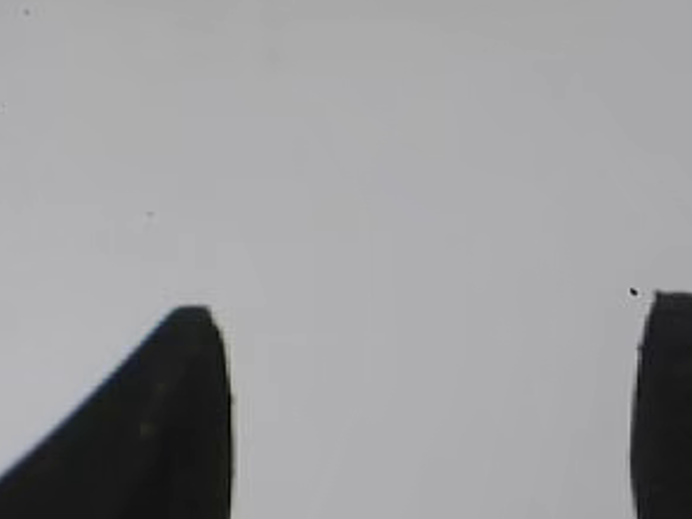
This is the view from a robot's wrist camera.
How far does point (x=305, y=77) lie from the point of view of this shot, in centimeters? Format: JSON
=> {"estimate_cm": 42}
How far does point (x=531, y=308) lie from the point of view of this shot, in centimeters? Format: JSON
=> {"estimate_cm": 37}
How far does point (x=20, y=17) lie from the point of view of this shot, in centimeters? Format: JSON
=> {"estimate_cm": 44}
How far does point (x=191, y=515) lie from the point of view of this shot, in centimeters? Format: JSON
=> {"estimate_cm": 11}
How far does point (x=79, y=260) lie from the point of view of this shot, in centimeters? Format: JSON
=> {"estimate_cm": 38}
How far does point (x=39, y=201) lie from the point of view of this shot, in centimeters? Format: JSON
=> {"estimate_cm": 40}
